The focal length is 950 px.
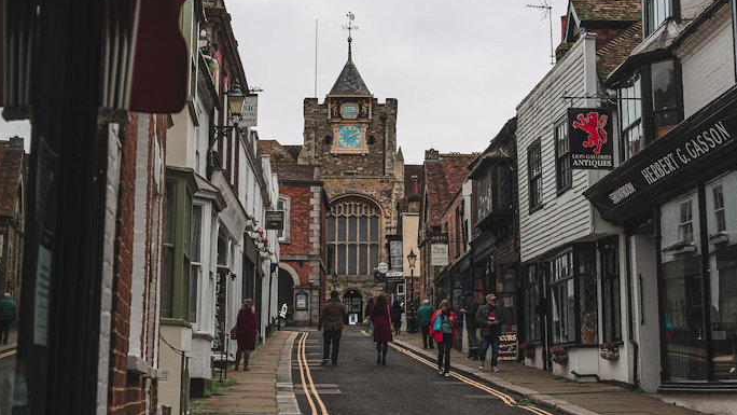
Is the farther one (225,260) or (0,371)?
(225,260)

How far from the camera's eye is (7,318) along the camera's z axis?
11.6ft

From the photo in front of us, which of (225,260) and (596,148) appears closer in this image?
(596,148)

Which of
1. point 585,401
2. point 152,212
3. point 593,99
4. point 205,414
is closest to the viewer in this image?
point 152,212

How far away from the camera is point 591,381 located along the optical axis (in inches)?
727

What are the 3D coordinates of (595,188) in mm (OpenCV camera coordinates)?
(4114, -352, 17178)

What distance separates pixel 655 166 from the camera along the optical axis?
14783 millimetres

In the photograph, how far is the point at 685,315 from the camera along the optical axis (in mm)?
14332

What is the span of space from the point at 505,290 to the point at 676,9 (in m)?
11.6

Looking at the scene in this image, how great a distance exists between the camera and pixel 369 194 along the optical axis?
69946 millimetres

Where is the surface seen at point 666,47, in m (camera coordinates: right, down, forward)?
(4.76, -2.55, 15.16)

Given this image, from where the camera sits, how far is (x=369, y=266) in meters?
69.7

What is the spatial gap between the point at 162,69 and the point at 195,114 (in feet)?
30.0

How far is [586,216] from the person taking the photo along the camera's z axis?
18.0 meters

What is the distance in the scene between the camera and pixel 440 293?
4165cm

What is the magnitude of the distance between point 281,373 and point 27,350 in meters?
16.2

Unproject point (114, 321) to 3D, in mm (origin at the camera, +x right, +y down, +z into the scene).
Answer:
(-1379, 621, 5131)

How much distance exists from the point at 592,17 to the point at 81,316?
60.0ft

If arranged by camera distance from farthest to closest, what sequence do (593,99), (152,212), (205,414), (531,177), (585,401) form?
(531,177) → (593,99) → (585,401) → (205,414) → (152,212)

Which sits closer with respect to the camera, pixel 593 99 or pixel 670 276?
pixel 670 276

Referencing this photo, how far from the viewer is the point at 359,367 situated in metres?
21.6

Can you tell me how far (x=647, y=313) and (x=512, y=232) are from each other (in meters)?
8.46

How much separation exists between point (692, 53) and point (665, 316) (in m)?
4.16
